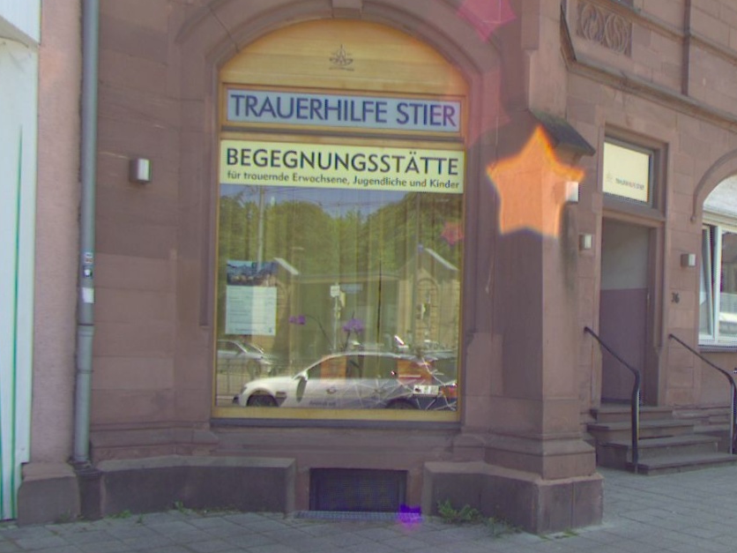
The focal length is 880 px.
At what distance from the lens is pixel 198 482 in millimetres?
6823

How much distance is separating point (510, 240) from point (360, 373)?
1853 mm

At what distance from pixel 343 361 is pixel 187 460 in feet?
5.13

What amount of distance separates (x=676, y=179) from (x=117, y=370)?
25.4 ft

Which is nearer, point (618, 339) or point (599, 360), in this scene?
point (599, 360)

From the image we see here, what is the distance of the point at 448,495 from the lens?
687 cm

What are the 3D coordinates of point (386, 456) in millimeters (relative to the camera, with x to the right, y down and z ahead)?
(143, 1405, 7002)

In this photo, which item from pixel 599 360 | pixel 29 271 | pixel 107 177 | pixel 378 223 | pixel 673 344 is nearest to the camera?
pixel 29 271

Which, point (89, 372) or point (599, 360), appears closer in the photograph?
point (89, 372)

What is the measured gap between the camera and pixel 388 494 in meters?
7.15

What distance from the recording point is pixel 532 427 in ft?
22.3

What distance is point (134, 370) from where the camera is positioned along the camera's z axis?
689 cm

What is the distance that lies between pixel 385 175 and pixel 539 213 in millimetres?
1387

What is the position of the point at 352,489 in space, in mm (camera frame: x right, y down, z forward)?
(-133, 1698, 7125)

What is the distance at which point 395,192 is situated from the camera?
7.92 metres

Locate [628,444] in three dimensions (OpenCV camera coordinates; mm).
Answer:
(2910, 1810, 9537)

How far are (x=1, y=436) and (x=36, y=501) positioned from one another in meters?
0.51

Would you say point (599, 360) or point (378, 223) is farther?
point (599, 360)

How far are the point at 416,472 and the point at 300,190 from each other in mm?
2646

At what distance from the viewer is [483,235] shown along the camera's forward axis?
286 inches

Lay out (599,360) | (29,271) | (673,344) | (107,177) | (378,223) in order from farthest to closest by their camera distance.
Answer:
(673,344) → (599,360) → (378,223) → (107,177) → (29,271)

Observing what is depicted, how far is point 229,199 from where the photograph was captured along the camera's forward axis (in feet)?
25.9

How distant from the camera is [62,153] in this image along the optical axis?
6.63m
